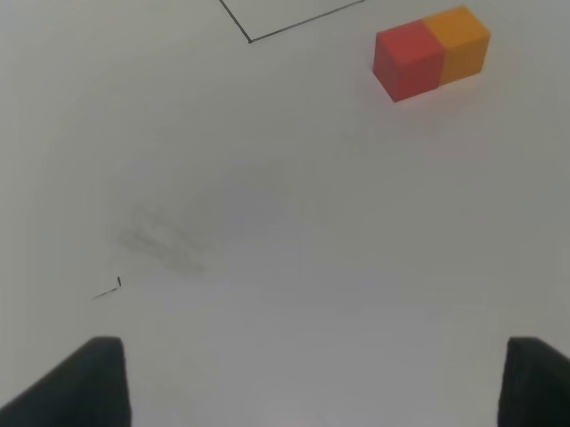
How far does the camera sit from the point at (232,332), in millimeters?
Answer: 343 millimeters
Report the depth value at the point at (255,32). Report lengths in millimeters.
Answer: 482 millimeters
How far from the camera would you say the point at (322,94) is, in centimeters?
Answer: 43.9 centimeters
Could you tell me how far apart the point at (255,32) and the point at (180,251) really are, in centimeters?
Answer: 20.3 centimeters
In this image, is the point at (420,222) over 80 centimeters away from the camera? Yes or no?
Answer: No
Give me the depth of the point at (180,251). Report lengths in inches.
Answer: 14.8 inches
